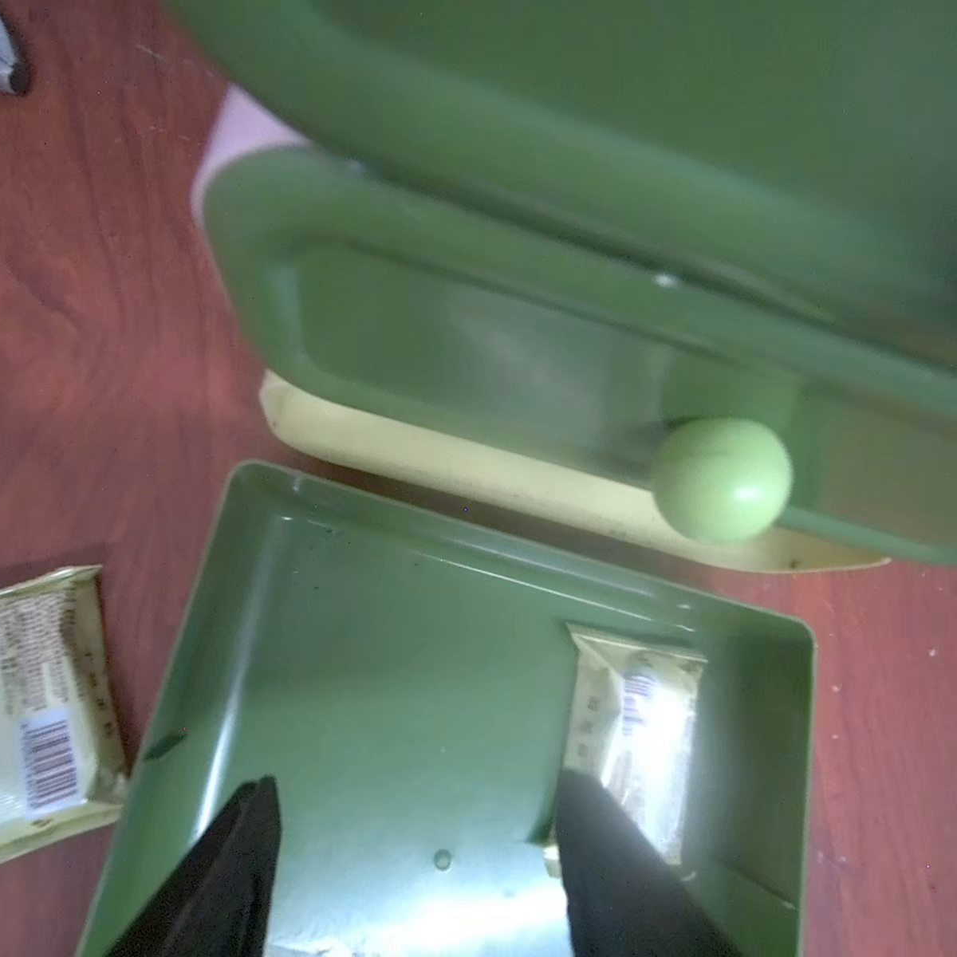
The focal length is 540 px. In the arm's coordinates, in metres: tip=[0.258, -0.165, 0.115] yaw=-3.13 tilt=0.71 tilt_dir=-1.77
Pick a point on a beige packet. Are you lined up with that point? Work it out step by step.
Beige packet: pixel (21, 636)
Spot straight below the gripper: (375, 700)
Offset right in the picture ≈ -0.114 m
Offset up in the picture ≈ 0.023 m
Picture right, in the arm's axes = (cos(yaw), sin(yaw)) = (cos(-3.13), sin(-3.13)) = (-1.000, -0.012)
Picture up, in the arm's axes = (-sin(yaw), cos(yaw)) = (0.012, -1.000)
Move = offset right × picture right + offset up × picture up = -0.114 × (-1.000, -0.012) + 0.023 × (0.012, -1.000) = (0.114, -0.022) m
New position = tip + move = (0.258, -0.165) + (0.114, -0.022) = (0.372, -0.187) m
Distance to move = √(0.114² + (-0.022)²) = 0.116 m
Lined up (within 0.02 m)? 0.116 ≥ 0.02, so no
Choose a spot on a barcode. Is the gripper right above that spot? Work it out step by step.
Barcode: pixel (48, 755)
Spot straight below the gripper: (375, 700)
Offset right in the picture ≈ -0.101 m
Offset up in the picture ≈ -0.010 m
Picture right, in the arm's axes = (cos(yaw), sin(yaw)) = (cos(-3.13), sin(-3.13)) = (-1.000, -0.012)
Picture up, in the arm's axes = (-sin(yaw), cos(yaw)) = (0.012, -1.000)
Move = offset right × picture right + offset up × picture up = -0.101 × (-1.000, -0.012) + (-0.010) × (0.012, -1.000) = (0.101, 0.011) m
New position = tip + move = (0.258, -0.165) + (0.101, 0.011) = (0.359, -0.154) m
Distance to move = √(0.101² + 0.011²) = 0.102 m
Lined up (within 0.02 m)? 0.102 ≥ 0.02, so no
